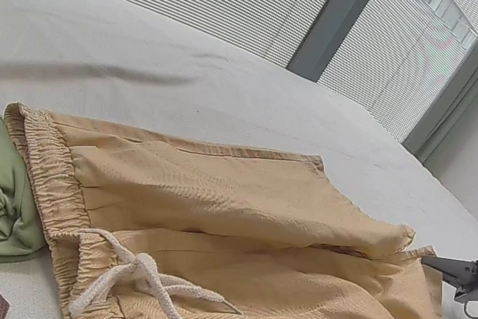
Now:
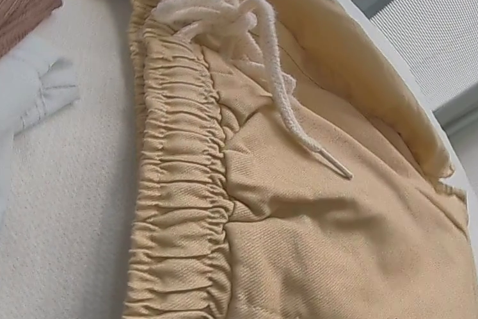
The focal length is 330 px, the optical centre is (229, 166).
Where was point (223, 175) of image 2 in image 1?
out of view
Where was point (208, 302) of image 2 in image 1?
out of view
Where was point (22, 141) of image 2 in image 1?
out of view
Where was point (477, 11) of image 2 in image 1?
[417, 23]
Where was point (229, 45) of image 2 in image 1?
[138, 286]
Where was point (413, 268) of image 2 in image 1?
out of view
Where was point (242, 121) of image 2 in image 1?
out of view
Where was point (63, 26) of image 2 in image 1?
out of view
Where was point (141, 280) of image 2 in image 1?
out of view
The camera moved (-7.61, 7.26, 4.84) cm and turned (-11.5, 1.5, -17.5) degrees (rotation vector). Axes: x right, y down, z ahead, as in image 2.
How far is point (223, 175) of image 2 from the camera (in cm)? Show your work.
Same point in image 1: out of view, so can't triangulate
Depth by eye ~ 11.2 cm
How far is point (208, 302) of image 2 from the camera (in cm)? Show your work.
Same point in image 1: out of view, so can't triangulate
Depth by eye ~ 9.1 cm
